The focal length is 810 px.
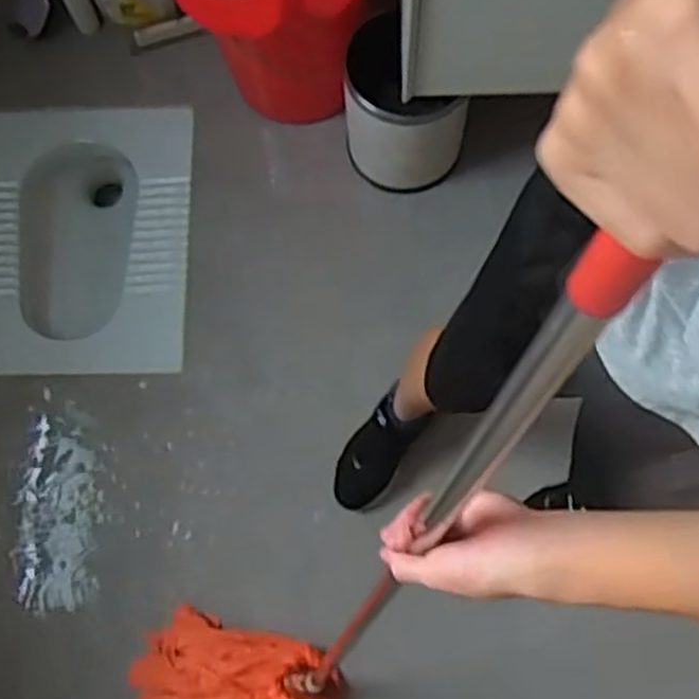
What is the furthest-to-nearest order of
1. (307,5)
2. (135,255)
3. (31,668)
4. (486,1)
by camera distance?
1. (135,255)
2. (31,668)
3. (307,5)
4. (486,1)

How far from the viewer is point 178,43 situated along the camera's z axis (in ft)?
5.64

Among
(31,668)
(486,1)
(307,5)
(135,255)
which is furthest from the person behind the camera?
(135,255)

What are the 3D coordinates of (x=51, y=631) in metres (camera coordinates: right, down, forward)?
(-0.528, 0.500, 1.434)

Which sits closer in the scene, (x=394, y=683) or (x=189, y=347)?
(x=394, y=683)

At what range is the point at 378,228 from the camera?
160.6 cm

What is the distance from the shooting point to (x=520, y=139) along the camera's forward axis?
5.100 feet

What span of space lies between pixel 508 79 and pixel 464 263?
403 millimetres

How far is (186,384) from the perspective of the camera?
5.024 ft

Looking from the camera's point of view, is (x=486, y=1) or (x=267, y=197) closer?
(x=486, y=1)

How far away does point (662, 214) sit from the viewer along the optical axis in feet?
0.78

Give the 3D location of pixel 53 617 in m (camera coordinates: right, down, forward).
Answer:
(-0.524, 0.476, 1.434)

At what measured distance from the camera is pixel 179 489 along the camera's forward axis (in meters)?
1.48

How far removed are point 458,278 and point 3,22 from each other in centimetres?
107.7

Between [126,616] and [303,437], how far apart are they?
43.8 centimetres

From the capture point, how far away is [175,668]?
1.34 meters

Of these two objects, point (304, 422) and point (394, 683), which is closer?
point (394, 683)

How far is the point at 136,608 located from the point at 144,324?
1.698 ft

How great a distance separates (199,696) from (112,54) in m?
1.27

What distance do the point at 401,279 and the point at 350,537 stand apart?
0.50 m

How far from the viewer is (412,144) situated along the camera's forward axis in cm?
152.3

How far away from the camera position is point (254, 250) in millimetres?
1612

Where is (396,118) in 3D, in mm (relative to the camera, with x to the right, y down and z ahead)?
(80, -393, 1397)
